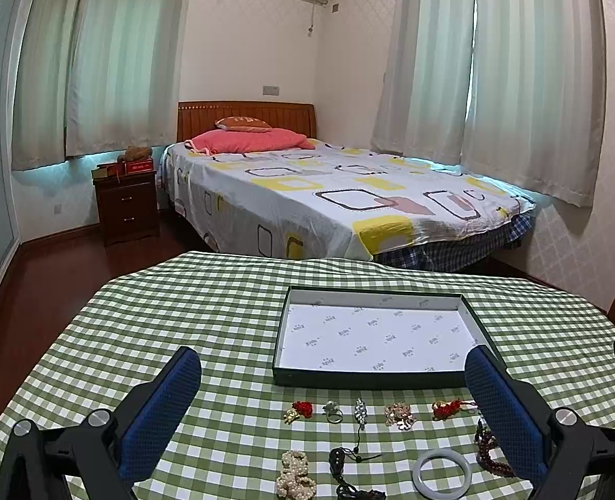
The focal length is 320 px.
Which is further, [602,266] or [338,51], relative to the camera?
[338,51]

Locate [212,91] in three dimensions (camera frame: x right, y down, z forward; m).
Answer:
(-0.829, -1.345, 2.410)

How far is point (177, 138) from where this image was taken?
228.7cm

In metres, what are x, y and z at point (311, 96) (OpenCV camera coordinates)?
(0.019, -1.559, 2.990)

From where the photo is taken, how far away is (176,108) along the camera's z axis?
2.144m

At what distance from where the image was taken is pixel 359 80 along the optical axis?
2.501 meters

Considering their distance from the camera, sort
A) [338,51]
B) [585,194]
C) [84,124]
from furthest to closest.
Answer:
[338,51], [84,124], [585,194]

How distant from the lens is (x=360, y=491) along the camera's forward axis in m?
0.248

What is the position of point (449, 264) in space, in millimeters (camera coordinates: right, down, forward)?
(529, 52, 1116)

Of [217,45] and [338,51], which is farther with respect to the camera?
[338,51]

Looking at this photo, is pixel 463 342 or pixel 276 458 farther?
pixel 463 342

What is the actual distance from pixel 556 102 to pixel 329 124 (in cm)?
208.1

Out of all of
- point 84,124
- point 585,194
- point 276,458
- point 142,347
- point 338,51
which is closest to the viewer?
point 276,458

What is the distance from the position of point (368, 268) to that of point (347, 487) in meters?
0.542

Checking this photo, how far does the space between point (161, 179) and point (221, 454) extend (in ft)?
7.831

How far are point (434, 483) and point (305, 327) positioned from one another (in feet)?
1.043

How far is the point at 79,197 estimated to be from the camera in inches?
78.23

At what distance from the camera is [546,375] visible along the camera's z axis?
38.7 centimetres

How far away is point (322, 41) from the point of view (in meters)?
2.730

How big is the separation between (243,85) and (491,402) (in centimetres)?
297.4

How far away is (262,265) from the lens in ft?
2.325

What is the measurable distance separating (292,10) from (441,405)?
3313 millimetres

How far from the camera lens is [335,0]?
245.4cm
